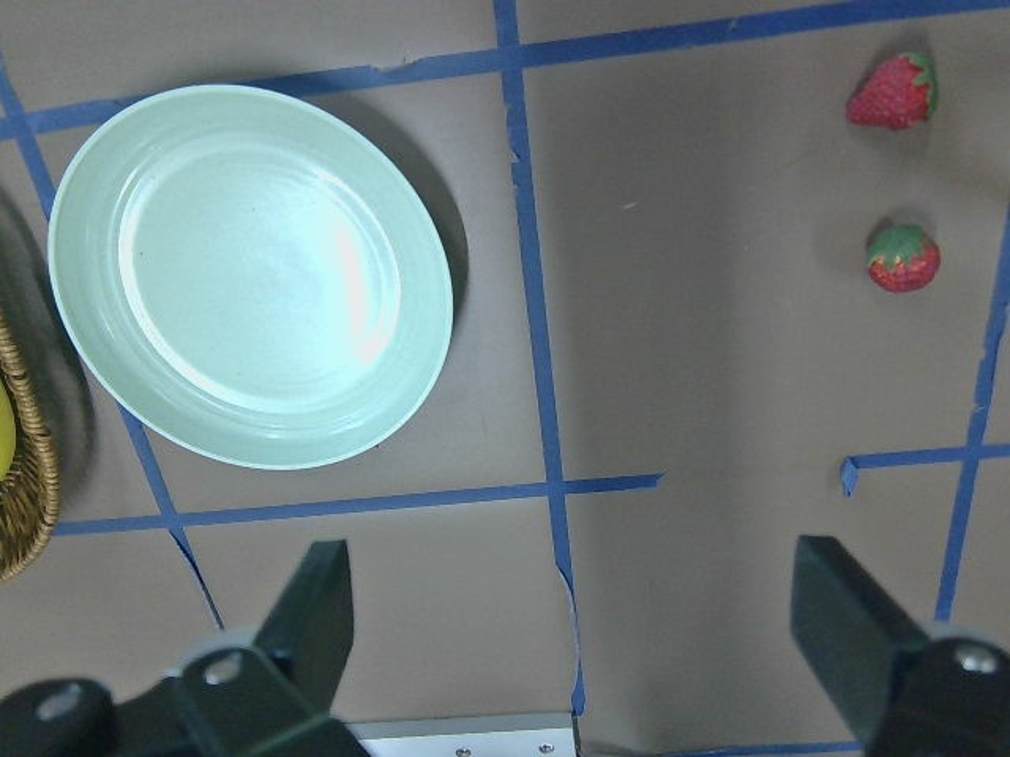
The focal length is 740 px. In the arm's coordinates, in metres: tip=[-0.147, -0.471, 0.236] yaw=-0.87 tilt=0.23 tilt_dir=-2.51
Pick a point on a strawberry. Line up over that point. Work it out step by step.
Strawberry: at (900, 93)
Going straight down, the gripper lands at: (556, 257)
Gap right in the image ≈ 0.145 m
Gap up in the image ≈ 0.077 m
Image right, in the arm's axes = (cos(yaw), sin(yaw)) = (cos(-0.87), sin(-0.87)) = (0.645, -0.764)
Image up, in the arm's axes = (-sin(yaw), cos(yaw)) = (0.764, 0.645)
Move = gap right × image right + gap up × image up = 0.145 × (0.645, -0.764) + 0.077 × (0.764, 0.645) = (0.152, -0.061) m
Goal = tip + move = (-0.147, -0.471) + (0.152, -0.061) = (0.005, -0.532) m
Distance to move = √(0.152² + (-0.061)²) = 0.164 m
Lined up before moving (within 0.02 m)? 0.164 ≥ 0.02, so no
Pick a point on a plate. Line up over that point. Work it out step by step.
Plate: at (250, 272)
Going straight down, the gripper lands at: (556, 257)
Gap right in the image ≈ -0.154 m
Gap up in the image ≈ -0.003 m
Image right, in the arm's axes = (cos(yaw), sin(yaw)) = (cos(-0.87), sin(-0.87)) = (0.645, -0.764)
Image up, in the arm's axes = (-sin(yaw), cos(yaw)) = (0.764, 0.645)
Move = gap right × image right + gap up × image up = -0.154 × (0.645, -0.764) + (-0.003) × (0.764, 0.645) = (-0.102, 0.116) m
Goal = tip + move = (-0.147, -0.471) + (-0.102, 0.116) = (-0.249, -0.355) m
Distance to move = √((-0.102)² + 0.116²) = 0.154 m
Lined up before moving (within 0.02 m)? 0.154 ≥ 0.02, so no
